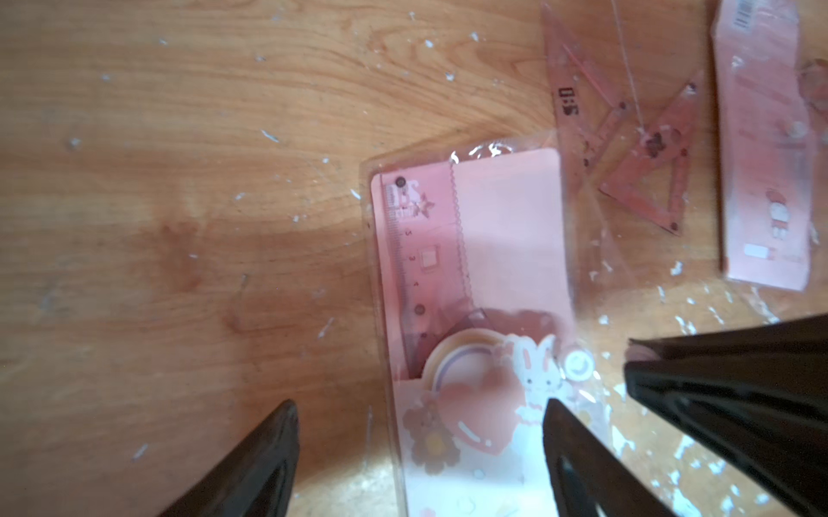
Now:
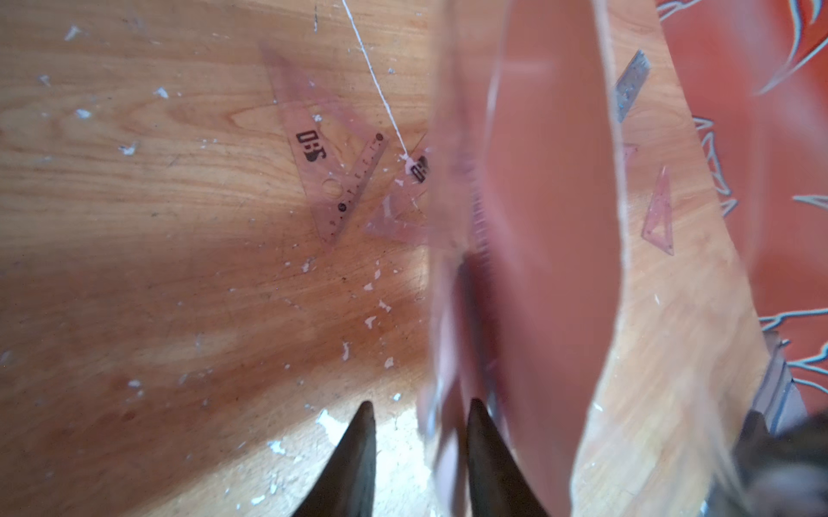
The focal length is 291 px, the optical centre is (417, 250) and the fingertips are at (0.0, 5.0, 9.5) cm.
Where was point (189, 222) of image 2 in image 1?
[477, 143]
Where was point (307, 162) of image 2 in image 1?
[563, 115]
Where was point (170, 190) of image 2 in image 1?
[469, 114]
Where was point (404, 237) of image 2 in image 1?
[632, 206]
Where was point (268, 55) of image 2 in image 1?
[546, 17]
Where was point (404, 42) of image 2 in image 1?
[653, 20]
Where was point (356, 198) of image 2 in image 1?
[597, 158]
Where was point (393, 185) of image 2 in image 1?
[628, 153]
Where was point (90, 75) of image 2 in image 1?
[435, 16]
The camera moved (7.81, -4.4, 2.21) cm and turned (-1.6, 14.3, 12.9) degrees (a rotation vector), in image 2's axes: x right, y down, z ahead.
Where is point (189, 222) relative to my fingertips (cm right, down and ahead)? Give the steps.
In image 1: (477, 143)
Lens distortion: small
With the camera's turn undone = (477, 143) rotated by (1.6, -14.3, -12.9) degrees = (378, 132)
Disparity in x = 378 − 189 = 189 px
Pixels from centre = 378 − 417 = -39 px
Depth = (focal length × move right − pixels from centre × move ahead) / disparity = (291 × 7.81 − (-39) × 2.21) / 189 = (2272.71 − (-86.19)) / 189 = 2358.9 / 189 = 12.5 cm
Right of the camera = (x − centre x) × depth / focal length = (189 − 417) × 12.5 / 291 = -9.8 cm
Down from the camera = (y − centre y) × depth / focal length = (222 − 250) × 12.5 / 291 = -1.2 cm
Offset = (right, down, depth) − fingertips = (-9.8, -1.2, 12.5) − (0.0, 5.0, 9.5) = (-9.8, -6.2, 3.0) cm
Between the fingers? no
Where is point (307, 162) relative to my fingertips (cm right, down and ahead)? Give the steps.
In image 1: (563, 115)
Lens distortion: small
With the camera's turn undone = (563, 115) rotated by (1.6, -14.3, -12.9) degrees = (451, 96)
Disparity in x = 451 − 307 = 144 px
Pixels from centre = 451 − 417 = 34 px
Depth = (focal length × move right − pixels from centre × move ahead) / disparity = (291 × 7.81 − 34 × 2.21) / 144 = (2272.71 − 75.14) / 144 = 2197.57 / 144 = 15.3 cm
Right of the camera ≈ -5.8 cm
Down from the camera ≈ -4.3 cm
Offset = (right, down, depth) − fingertips = (-5.8, -4.3, 15.3) − (0.0, 5.0, 9.5) = (-5.8, -9.3, 5.8) cm
Between the fingers? no
